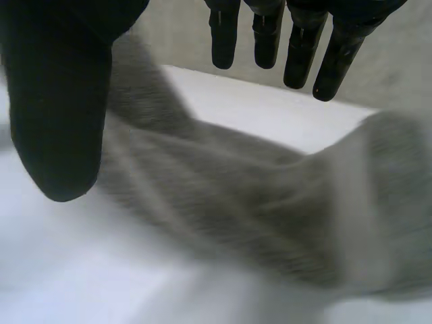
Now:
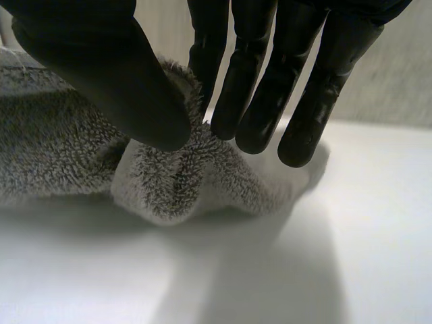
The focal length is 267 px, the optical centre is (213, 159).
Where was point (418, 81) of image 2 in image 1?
out of view
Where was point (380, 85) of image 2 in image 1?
out of view
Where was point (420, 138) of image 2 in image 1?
out of view
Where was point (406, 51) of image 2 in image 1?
out of view
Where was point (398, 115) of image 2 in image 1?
out of view
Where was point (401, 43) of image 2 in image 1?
out of view
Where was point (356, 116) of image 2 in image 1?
out of view
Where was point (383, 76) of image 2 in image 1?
out of view
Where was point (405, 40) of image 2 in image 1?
out of view
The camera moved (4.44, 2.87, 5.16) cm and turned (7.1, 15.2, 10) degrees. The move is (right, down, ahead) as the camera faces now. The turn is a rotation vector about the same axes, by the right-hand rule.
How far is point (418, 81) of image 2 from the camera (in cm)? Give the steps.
Same point in image 1: out of view, so can't triangulate
Depth ≈ 54.4 cm
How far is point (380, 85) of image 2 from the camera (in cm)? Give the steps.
Same point in image 1: out of view, so can't triangulate
Depth ≈ 56.5 cm
